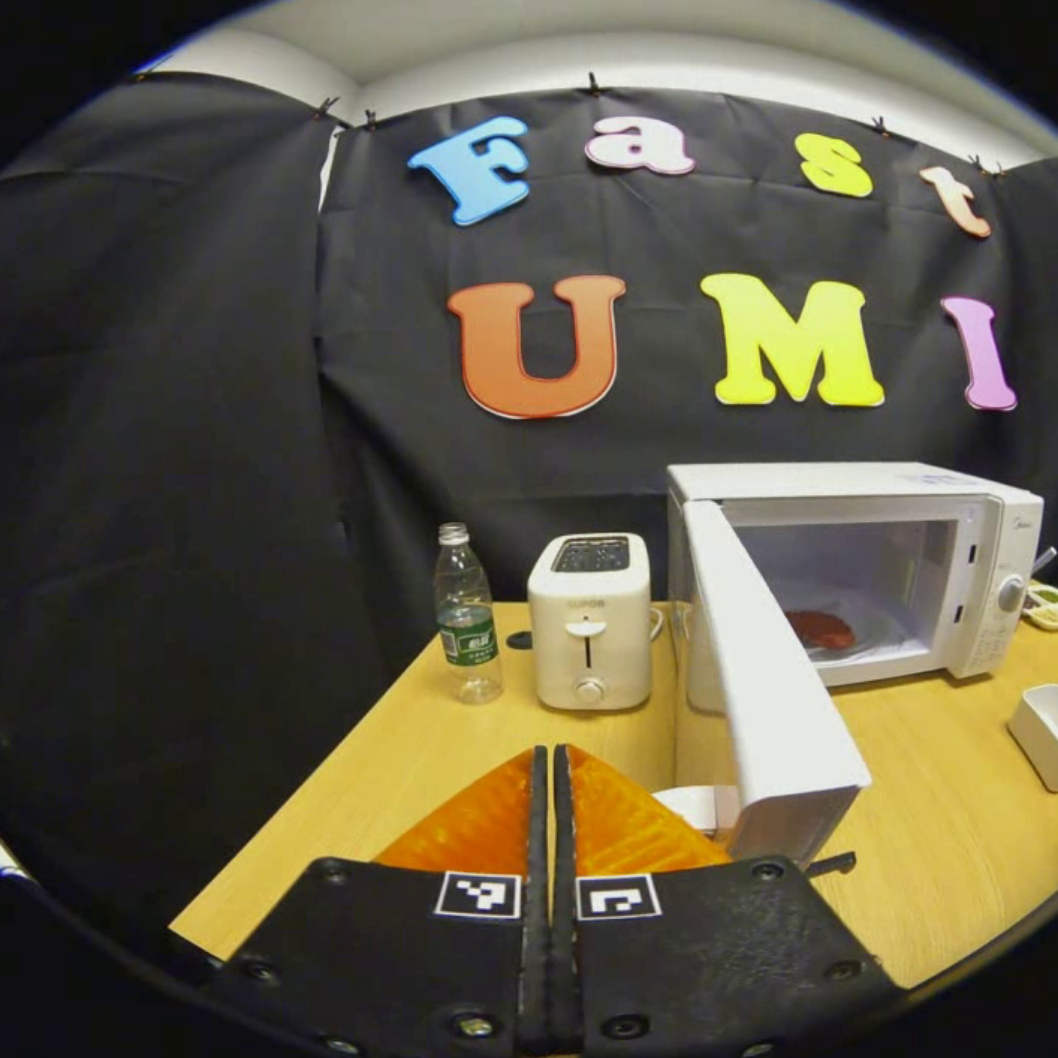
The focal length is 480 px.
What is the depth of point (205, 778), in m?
0.516
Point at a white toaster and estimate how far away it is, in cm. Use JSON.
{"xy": [593, 566], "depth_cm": 49.0}
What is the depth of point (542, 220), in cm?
70.9
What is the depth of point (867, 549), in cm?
57.2
